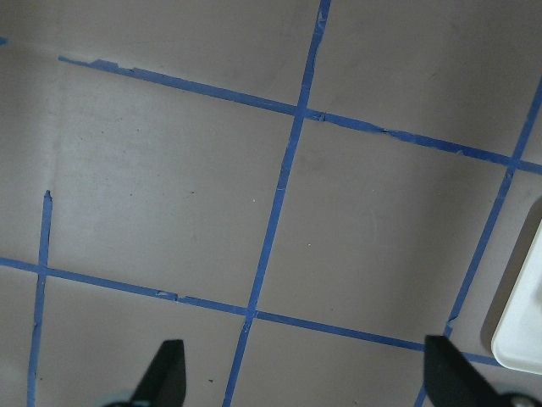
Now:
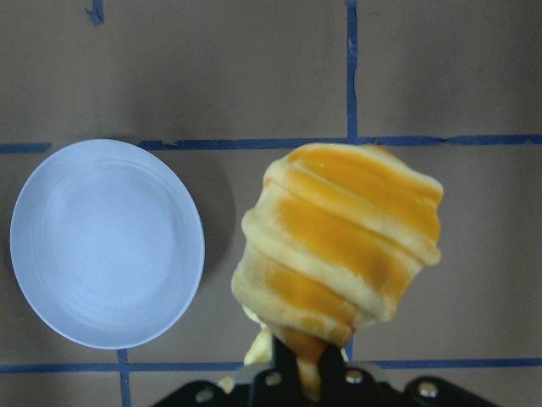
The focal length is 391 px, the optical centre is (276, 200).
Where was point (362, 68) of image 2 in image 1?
[326, 43]
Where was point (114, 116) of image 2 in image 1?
[76, 27]
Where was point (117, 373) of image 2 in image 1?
[35, 274]
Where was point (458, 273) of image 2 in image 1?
[367, 255]
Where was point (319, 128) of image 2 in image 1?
[273, 90]
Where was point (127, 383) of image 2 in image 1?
[43, 285]
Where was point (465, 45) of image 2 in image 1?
[426, 46]
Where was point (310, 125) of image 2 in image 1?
[264, 85]
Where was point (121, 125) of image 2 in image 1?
[81, 39]
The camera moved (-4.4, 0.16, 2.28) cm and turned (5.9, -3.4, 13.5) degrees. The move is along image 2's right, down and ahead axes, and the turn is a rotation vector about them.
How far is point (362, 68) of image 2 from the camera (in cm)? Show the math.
Match in image 1: (326, 43)
Lens distortion: small
Corrected for the turn = (326, 43) rotated by (-5.9, 3.4, -13.5) degrees = (315, 77)
Shift in x = 315 - 362 = -47 px
Pixels from centre = 315 - 276 = 39 px
Depth = (focal length * move right - pixels from centre * move ahead) / shift = (391 * (-4.4) - 39 * 2.28) / (-47) = (-1720.4 - 88.92) / (-47) = -1809.32 / (-47) = 38.5 cm
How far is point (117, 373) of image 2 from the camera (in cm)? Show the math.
Match in image 1: (35, 274)
Lens distortion: small
Corrected for the turn = (35, 274) rotated by (-5.9, 3.4, -13.5) degrees = (87, 365)
Shift in x = 87 - 117 = -30 px
Pixels from centre = 87 - 276 = -189 px
Depth = (focal length * move right - pixels from centre * move ahead) / shift = (391 * (-4.4) - (-189) * 2.28) / (-30) = (-1720.4 - (-430.92)) / (-30) = -1289.48 / (-30) = 43.0 cm
